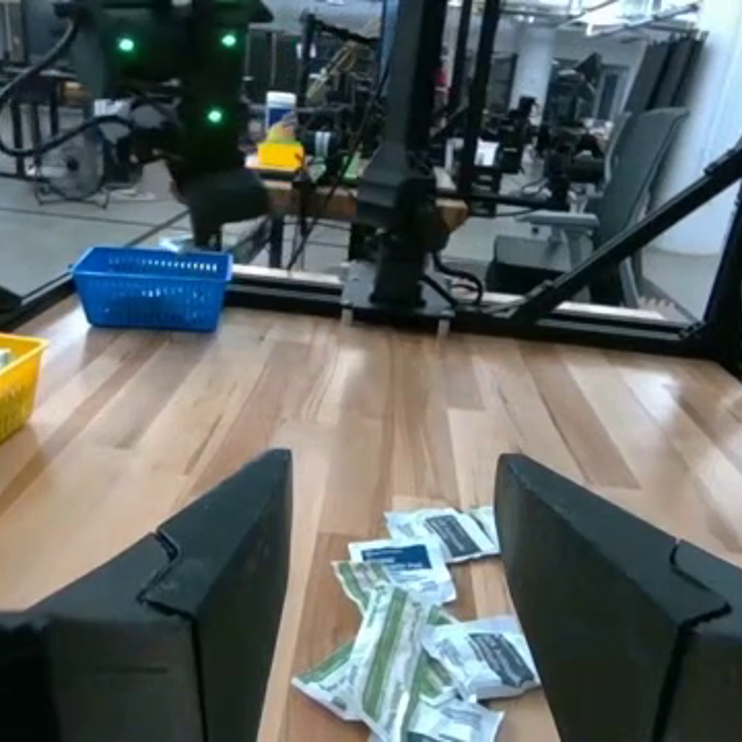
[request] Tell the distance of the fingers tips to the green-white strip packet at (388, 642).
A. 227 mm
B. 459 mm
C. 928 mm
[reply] A.
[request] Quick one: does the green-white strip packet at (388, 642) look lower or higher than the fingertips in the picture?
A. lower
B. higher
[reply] A.
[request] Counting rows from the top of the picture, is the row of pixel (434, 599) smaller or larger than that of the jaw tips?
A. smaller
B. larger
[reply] B.
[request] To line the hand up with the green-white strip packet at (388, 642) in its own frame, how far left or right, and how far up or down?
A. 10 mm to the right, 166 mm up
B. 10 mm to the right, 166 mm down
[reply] B.
